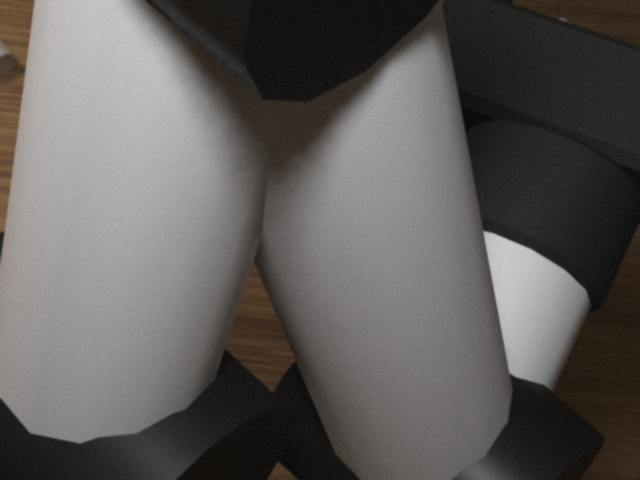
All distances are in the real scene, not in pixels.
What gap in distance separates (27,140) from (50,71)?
1.18 inches

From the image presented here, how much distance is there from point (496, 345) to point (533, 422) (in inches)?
1.92

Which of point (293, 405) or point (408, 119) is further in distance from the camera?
point (293, 405)

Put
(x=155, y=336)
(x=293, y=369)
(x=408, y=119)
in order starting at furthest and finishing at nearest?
(x=293, y=369), (x=155, y=336), (x=408, y=119)

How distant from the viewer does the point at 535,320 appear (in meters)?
0.51

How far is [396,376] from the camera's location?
423 millimetres

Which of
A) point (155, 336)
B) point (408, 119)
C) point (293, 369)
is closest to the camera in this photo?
point (408, 119)

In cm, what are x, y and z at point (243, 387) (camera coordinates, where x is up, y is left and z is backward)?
(-4.2, 2.2, -42.5)

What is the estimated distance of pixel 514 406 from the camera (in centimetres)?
49.6

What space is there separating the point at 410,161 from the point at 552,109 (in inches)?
7.96

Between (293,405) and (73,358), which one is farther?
(293,405)

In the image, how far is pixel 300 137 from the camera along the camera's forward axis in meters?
0.33

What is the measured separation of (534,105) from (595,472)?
0.97 meters

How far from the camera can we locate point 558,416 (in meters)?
0.50

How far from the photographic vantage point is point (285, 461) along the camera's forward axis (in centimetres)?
52.2

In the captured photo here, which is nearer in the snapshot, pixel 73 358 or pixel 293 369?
pixel 73 358

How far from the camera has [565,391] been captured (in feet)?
4.89

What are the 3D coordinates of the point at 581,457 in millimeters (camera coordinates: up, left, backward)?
(-72, -87, -497)

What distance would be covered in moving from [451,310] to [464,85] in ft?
0.53

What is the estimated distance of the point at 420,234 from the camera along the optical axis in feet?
1.23

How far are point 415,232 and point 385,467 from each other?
5.01 inches

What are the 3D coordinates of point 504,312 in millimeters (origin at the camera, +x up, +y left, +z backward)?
(-25, -63, -511)

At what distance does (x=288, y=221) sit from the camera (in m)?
0.36
